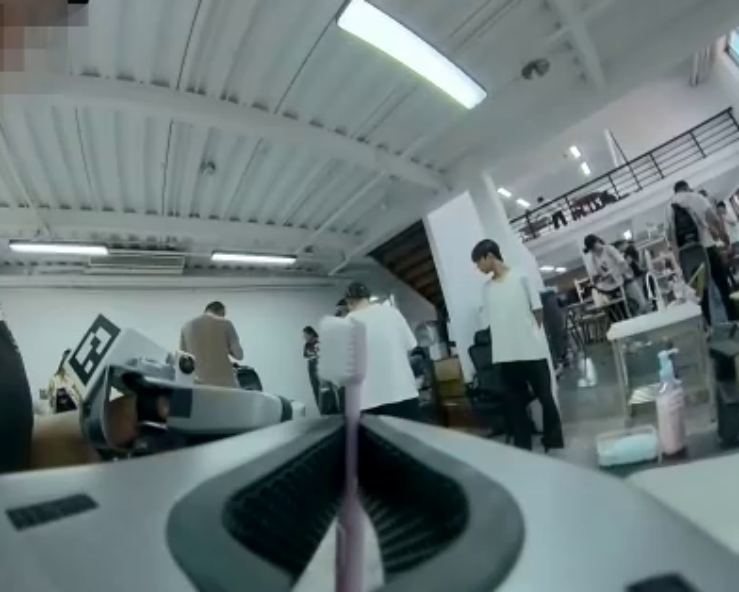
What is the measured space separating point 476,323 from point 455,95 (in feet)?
7.368

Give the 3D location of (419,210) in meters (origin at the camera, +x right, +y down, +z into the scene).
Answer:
(0.580, -0.981, 3.160)

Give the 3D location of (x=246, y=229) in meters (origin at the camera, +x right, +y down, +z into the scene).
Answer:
(-1.428, -0.770, 3.057)

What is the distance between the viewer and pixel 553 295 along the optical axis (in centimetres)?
297.2

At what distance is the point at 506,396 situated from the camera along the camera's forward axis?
6.261 ft

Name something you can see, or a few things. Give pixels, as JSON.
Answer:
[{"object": "toothbrush", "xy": [342, 538]}]

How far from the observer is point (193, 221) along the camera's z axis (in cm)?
267.5

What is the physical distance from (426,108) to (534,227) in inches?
166.42

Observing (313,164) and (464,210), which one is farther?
(464,210)

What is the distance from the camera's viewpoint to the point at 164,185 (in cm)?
204.8

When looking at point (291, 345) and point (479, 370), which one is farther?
point (291, 345)

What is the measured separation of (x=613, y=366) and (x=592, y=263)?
3.759 ft

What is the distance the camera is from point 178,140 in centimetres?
163.0

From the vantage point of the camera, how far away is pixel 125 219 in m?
2.225

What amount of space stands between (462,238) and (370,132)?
1.630m

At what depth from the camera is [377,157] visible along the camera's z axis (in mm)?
2278

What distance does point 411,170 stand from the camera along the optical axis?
2.552m
